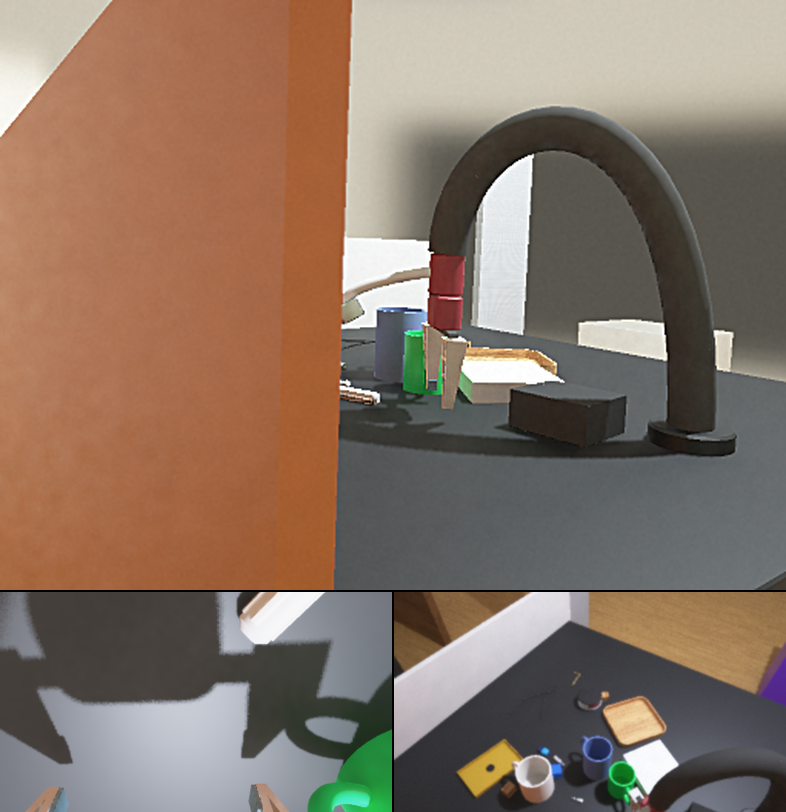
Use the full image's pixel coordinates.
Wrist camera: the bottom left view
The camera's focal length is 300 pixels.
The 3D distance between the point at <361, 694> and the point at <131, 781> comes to 0.121 meters.
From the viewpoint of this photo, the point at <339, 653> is 0.128 meters away.
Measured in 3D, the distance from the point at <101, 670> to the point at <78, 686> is 0.013 meters.
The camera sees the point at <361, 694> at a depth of 0.139 meters.
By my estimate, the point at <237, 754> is 0.153 meters from the camera.
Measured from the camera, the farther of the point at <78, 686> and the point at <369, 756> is the point at <369, 756>.
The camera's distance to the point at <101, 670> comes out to 0.123 meters.
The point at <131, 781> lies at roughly 0.158 meters from the camera.
